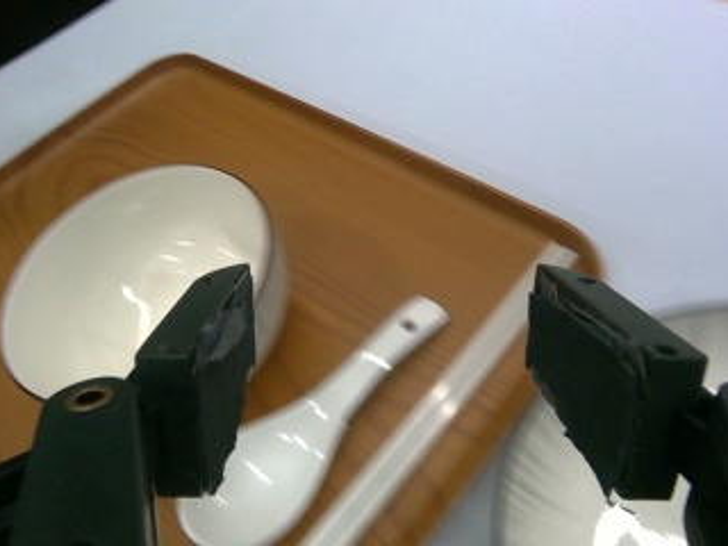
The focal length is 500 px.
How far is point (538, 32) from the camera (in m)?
0.341
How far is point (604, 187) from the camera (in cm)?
25.7
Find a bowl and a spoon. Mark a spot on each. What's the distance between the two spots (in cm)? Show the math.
Bowl: at (174, 221), depth: about 22.9 cm
Spoon: at (278, 462), depth: about 19.3 cm
Gap across the image: about 11.2 cm
Depth gap = 22.9 - 19.3 = 3.6 cm
Distance = sqrt(gap across the image^2 + depth gap^2) = sqrt(11.2^2 + 3.6^2) = 11.8 cm
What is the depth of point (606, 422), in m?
0.075
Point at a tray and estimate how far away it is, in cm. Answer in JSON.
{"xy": [399, 230], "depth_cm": 26.2}
